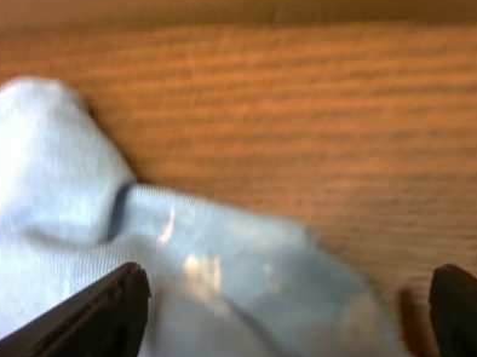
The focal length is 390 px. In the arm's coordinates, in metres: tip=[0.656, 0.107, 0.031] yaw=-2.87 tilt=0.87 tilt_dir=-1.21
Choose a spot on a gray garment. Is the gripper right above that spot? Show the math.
Gray garment: pixel (18, 185)
Where the gripper would land: (297, 294)
Error right in the picture ≈ -0.092 m
Error up in the picture ≈ 0.032 m
Picture right, in the arm's axes = (cos(yaw), sin(yaw)) = (cos(-2.87), sin(-2.87)) = (-0.963, -0.268)
Picture up, in the arm's axes = (-sin(yaw), cos(yaw)) = (0.268, -0.963)
Move = error right * picture right + error up * picture up = -0.092 * (-0.963, -0.268) + 0.032 * (0.268, -0.963) = (0.097, -0.006) m
Goal = tip + move = (0.656, 0.107) + (0.097, -0.006) = (0.753, 0.101) m
Length of the move = sqrt(0.097^2 + (-0.006)^2) = 0.097 m
Lined up (within 0.02 m)? 0.097 >= 0.02, so no
